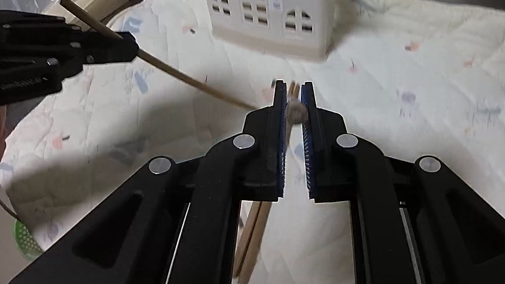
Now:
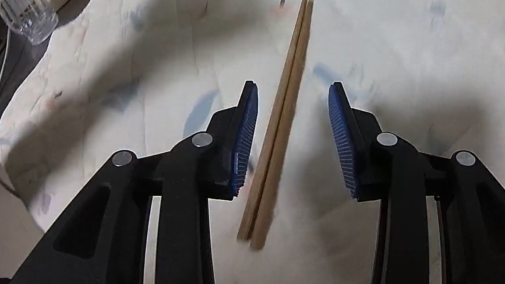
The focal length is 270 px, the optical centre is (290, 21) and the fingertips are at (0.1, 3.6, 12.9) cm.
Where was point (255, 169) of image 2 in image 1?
[243, 227]
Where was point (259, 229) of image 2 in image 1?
[245, 269]
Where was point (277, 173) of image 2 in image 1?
[260, 232]
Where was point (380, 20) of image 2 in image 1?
[357, 106]
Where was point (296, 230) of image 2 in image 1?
[274, 271]
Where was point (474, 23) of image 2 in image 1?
[440, 109]
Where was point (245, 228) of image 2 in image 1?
[235, 267]
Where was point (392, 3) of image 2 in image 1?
[369, 91]
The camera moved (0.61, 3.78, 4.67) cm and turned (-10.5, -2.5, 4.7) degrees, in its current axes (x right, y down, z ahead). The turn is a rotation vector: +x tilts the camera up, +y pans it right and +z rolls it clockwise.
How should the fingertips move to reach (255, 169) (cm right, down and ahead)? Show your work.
In image 1: (243, 227)
Lens distortion: too large to triangulate
Estimated depth: about 16.5 cm
Right of the camera: about -2.4 cm
Down from the camera: about 10.1 cm
Offset = (right, down, depth) - fingertips = (-2.4, 10.1, 16.5) - (0.1, 3.6, 12.9) = (-2.5, 6.5, 3.6) cm
Would closing now pinch that exact spot? no
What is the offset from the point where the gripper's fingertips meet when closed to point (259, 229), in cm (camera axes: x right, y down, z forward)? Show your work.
In image 1: (245, 269)
Lens distortion: too large to triangulate
Estimated depth: about 13.0 cm
Right of the camera: about -1.9 cm
Down from the camera: about 12.8 cm
Offset = (right, down, depth) - fingertips = (-1.9, 12.8, 13.0) - (0.1, 3.6, 12.9) = (-2.0, 9.2, 0.1) cm
Would closing now pinch that exact spot? no
